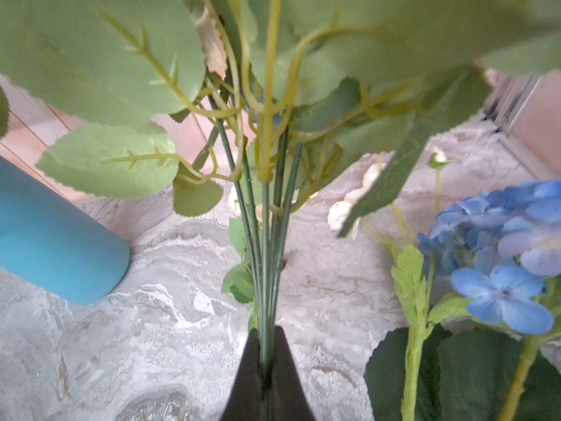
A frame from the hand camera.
How far into the scene is the blue hydrangea at (526, 247), counting from the camera?
=> 16.0 cm
Tell me the distance between the spot at pixel (344, 373) and the blue hydrangea at (526, 247).
=> 16.7 cm
The spot at pixel (196, 297) — depth?
=> 29.3 cm
The spot at pixel (443, 372) is how far from the camera?
=> 20.4 cm
Estimate the distance between the camera and the spot at pixel (525, 121).
=> 37.9 cm
distance camera the spot at pixel (247, 330)
=> 26.2 cm
Distance between the spot at pixel (393, 362) and the spot at pixel (196, 297) please
=> 22.2 cm
What's farther from the viewpoint: the spot at pixel (344, 373) or the spot at pixel (325, 250)?
=> The spot at pixel (325, 250)
